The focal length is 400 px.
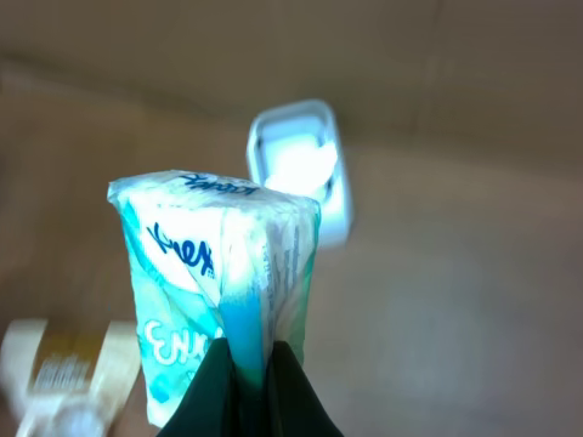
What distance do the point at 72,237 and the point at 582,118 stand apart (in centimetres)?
57.8

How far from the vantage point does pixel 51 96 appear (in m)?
0.61

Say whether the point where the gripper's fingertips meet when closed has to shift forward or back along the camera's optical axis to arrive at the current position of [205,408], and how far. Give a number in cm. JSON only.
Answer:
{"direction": "back", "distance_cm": 3.3}

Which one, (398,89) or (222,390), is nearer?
(222,390)

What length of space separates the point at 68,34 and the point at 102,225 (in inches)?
10.18

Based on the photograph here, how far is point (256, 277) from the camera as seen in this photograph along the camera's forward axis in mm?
82

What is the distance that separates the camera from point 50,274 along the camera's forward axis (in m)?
0.48

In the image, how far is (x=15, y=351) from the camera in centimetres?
40.2

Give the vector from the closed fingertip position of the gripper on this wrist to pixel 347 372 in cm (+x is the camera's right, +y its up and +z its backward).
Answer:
(6.1, -11.4, -29.1)

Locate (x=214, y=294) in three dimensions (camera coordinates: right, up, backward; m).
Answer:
(-0.018, -0.017, -0.090)

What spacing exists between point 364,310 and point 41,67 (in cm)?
62.3

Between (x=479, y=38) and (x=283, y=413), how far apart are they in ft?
1.15

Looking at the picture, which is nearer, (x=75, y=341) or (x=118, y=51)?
(x=75, y=341)

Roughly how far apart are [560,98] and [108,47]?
50.8 cm

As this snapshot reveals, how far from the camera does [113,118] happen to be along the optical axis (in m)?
0.57

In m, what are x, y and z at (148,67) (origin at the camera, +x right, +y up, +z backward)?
(-0.190, 0.201, -0.508)

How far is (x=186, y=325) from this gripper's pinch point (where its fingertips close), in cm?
2.1

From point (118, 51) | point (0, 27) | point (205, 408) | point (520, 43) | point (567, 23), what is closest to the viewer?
point (205, 408)

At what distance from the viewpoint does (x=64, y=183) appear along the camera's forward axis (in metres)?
0.54

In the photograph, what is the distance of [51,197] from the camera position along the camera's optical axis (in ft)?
1.74

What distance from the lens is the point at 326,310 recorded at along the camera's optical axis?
41.1 centimetres

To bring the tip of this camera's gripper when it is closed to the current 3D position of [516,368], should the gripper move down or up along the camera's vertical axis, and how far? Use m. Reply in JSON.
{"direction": "down", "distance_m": 0.100}

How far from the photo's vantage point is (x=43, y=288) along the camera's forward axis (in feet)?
1.57

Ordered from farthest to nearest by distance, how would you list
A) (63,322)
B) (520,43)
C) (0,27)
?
(0,27) → (63,322) → (520,43)

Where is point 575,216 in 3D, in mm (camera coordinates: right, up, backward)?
(278, 2, -406)

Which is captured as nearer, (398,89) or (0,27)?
(398,89)

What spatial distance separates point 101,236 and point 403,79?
40.2 centimetres
